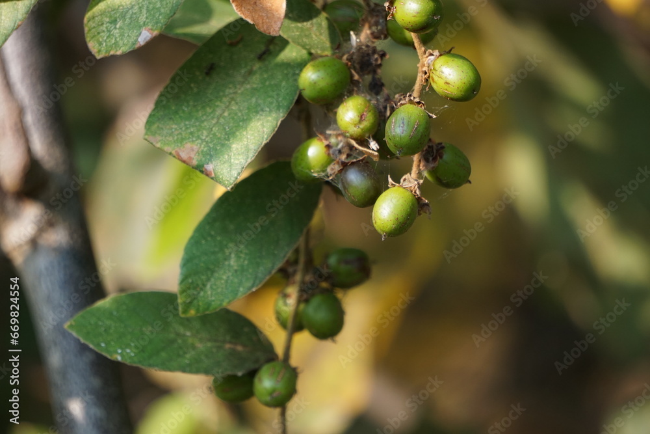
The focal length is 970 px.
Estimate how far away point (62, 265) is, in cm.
27.2
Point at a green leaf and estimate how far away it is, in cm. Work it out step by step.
Location: (171, 335)
Edges: (71, 319), (274, 352)
Size in pixels = sqrt((274 - 71)^2 + (352 - 319)^2) = 206 px
Physical size: about 5.1 cm
Distance from the camera = focal length * physical size / size in pixels = 970 * 5.1 / 206 = 24.0 cm
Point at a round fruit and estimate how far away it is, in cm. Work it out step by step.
Location: (324, 80)
Edges: (300, 92), (347, 68)
Size in pixels = sqrt((347 - 300)^2 + (92 - 68)^2) = 53 px
Physical size: about 1.2 cm
Distance from the camera = focal length * physical size / size in pixels = 970 * 1.2 / 53 = 22.0 cm
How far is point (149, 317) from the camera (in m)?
0.240
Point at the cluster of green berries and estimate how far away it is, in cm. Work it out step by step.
Location: (307, 317)
Edges: (242, 401), (361, 250)
Size in pixels = sqrt((361 - 242)^2 + (401 - 250)^2) = 192 px
Physical size: about 4.9 cm
Distance from the camera = focal length * physical size / size in pixels = 970 * 4.9 / 192 = 24.8 cm
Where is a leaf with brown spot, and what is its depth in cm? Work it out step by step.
Location: (227, 101)
Edges: (175, 157), (284, 40)
Size in pixels = sqrt((284 - 175)^2 + (157 - 40)^2) = 160 px
Physical size: about 3.6 cm
Distance from the camera = focal length * physical size / size in pixels = 970 * 3.6 / 160 = 21.8 cm
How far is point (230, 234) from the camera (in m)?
0.232
